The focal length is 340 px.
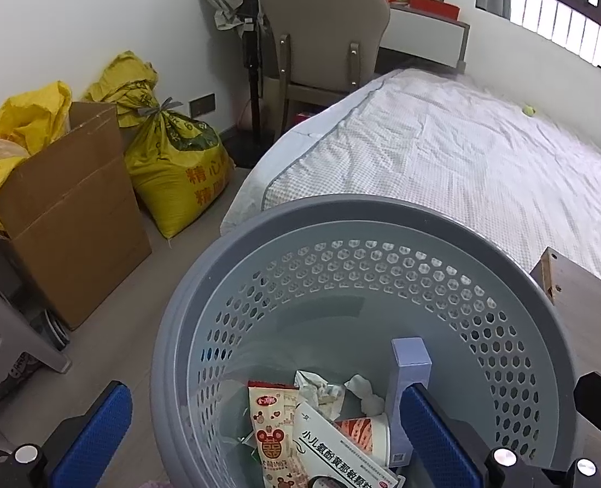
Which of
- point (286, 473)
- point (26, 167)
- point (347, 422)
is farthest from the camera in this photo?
point (26, 167)

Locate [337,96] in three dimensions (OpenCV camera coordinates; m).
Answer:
(0.148, -0.556, 1.177)

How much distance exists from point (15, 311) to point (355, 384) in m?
0.802

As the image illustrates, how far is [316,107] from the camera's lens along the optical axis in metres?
1.291

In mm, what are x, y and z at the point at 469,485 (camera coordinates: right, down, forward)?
(43, 55, 58)

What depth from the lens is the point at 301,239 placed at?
25.0cm

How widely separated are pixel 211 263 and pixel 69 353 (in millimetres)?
909

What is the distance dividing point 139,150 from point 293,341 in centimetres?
105.2

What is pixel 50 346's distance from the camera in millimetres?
694

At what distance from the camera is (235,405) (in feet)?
0.853

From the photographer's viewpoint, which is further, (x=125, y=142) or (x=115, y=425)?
(x=125, y=142)

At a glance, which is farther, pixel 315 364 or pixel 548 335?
pixel 315 364

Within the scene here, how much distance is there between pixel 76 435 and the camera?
6.2cm

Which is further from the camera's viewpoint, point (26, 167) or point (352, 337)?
point (26, 167)

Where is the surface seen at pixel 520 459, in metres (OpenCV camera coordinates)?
(0.059, 0.051, 0.059)

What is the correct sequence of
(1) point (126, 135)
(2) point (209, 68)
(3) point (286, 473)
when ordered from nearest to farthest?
(3) point (286, 473) → (1) point (126, 135) → (2) point (209, 68)

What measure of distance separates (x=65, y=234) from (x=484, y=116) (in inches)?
48.84

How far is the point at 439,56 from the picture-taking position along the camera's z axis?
1.102 m

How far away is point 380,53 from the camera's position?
4.134ft

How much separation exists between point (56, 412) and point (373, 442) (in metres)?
0.850

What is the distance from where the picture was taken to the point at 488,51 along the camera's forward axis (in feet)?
4.142

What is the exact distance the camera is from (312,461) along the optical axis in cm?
26.3

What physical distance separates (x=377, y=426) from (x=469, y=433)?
26.5cm
